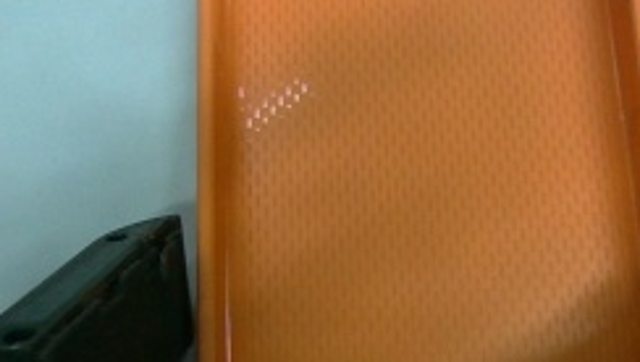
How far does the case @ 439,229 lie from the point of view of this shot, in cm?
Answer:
~9.3 centimeters
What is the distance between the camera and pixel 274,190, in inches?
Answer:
~3.8 inches
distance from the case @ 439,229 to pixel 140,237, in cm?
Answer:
~4.6 centimeters
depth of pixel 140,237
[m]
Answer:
~0.082 meters
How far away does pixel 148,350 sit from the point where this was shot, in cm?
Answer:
~7.5 centimeters
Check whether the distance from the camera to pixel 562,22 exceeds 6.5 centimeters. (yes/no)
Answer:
Yes
